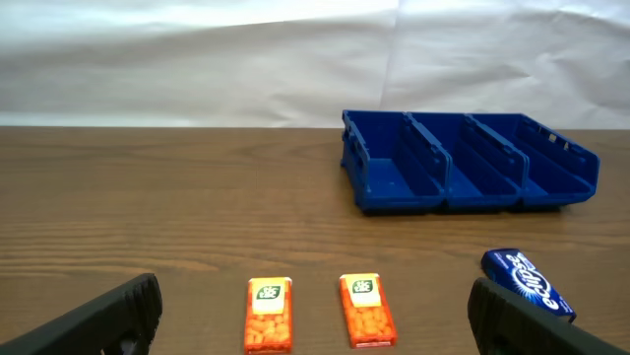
Q1. Which half of the photo should I crop off to remove the blue three-compartment tray near x=447, y=162, right or left?
A1. Right

Q2. If the blue pack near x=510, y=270 were moved across to the opposite side of the gripper, which way would it go in the image, right or left?
A2. Left

Q3. If the image is split into two equal columns numbered 0 and 1 from the right, which holds the blue pack, column 1 or column 0?
A3. Column 0

